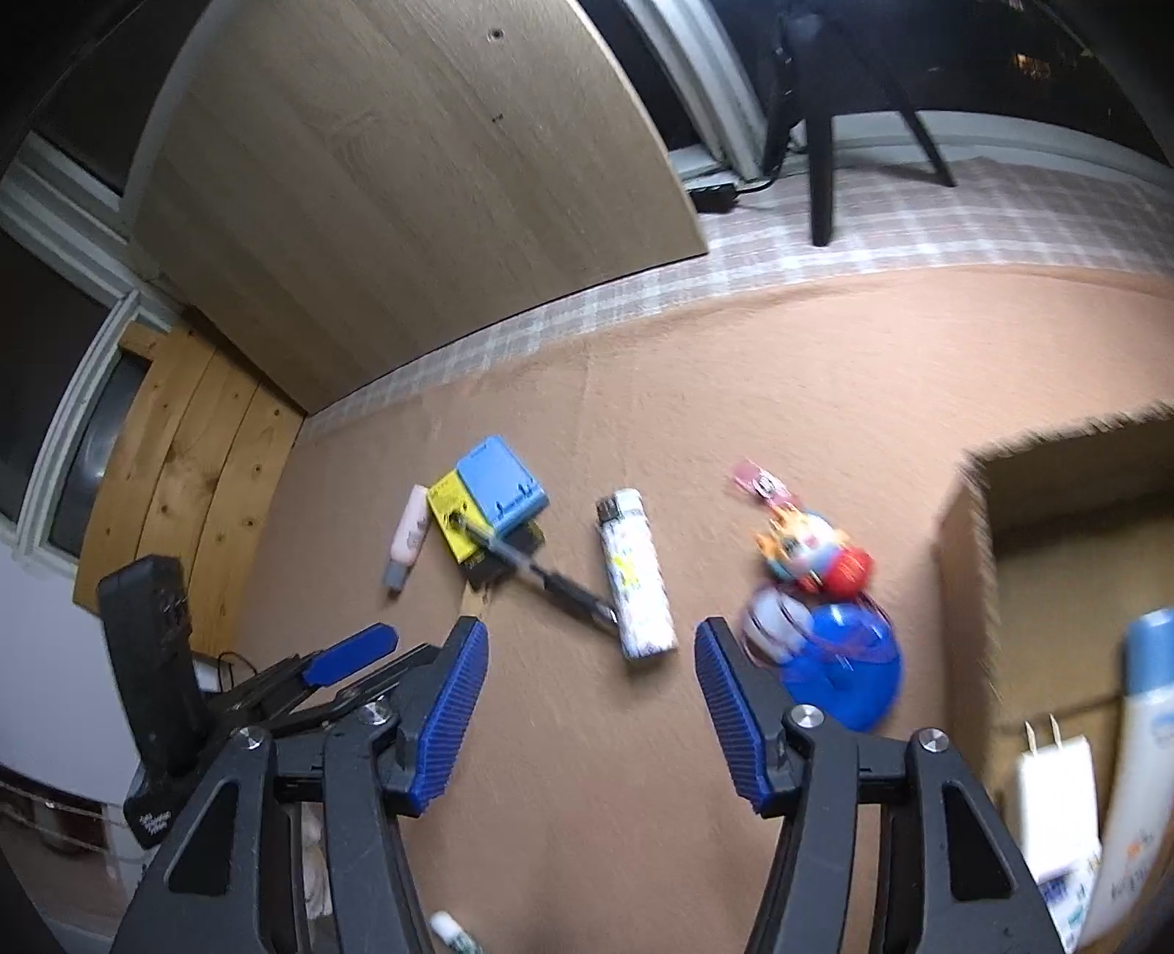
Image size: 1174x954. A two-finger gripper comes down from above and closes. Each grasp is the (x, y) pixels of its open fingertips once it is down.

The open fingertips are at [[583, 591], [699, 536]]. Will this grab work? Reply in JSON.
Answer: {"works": false, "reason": "blocked"}

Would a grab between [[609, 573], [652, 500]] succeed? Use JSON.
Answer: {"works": false, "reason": "slips"}

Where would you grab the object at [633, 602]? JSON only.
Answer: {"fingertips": [[628, 486], [679, 660]]}

